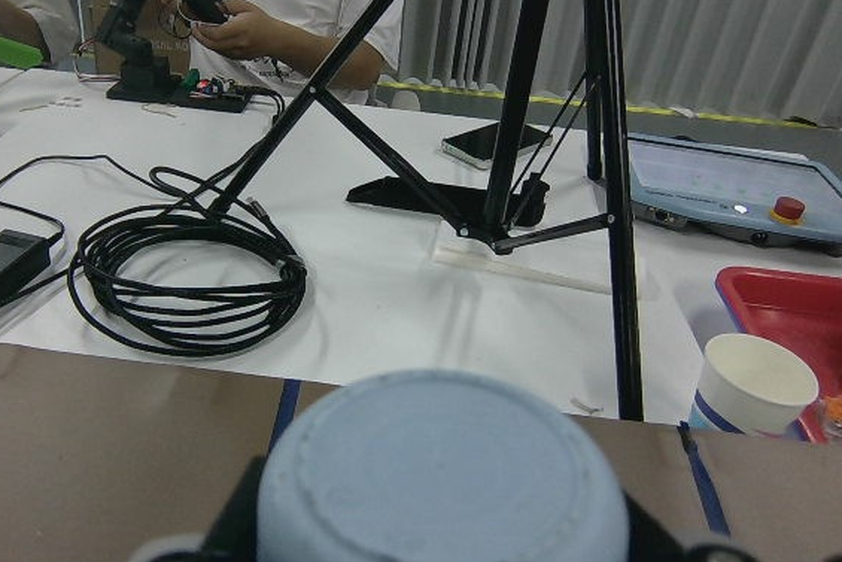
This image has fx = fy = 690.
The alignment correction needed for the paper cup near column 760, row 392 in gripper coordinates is 245 mm right and 78 mm down.
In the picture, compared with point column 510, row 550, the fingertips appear higher.
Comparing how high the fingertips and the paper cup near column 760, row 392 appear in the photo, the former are lower.
